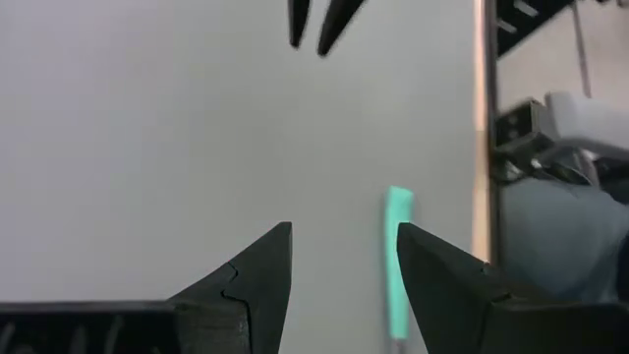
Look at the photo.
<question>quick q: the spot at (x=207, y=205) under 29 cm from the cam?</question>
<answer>yes</answer>
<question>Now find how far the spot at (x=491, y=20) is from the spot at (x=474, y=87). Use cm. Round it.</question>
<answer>13 cm</answer>
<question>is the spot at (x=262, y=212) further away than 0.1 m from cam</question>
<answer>yes</answer>
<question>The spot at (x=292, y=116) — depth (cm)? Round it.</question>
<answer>It's about 25 cm away.</answer>
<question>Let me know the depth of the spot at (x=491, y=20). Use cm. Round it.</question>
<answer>Its depth is about 42 cm.</answer>
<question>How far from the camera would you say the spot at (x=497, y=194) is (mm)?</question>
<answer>Close to 307 mm.</answer>
